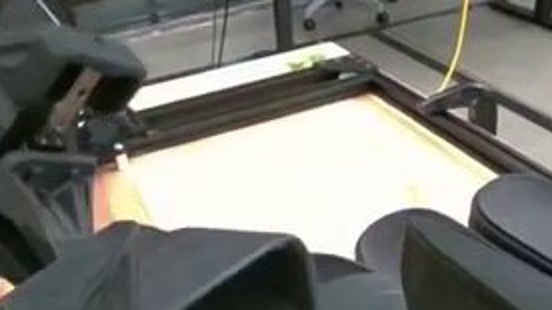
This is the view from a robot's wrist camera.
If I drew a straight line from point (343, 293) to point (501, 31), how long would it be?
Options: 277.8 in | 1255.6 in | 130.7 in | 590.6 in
130.7 in

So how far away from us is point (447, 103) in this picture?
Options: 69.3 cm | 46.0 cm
69.3 cm

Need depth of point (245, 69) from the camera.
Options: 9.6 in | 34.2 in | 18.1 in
34.2 in

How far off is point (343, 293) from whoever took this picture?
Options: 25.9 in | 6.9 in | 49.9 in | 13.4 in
13.4 in

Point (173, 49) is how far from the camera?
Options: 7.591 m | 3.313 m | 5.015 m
3.313 m

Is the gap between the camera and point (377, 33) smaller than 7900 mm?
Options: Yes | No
Yes

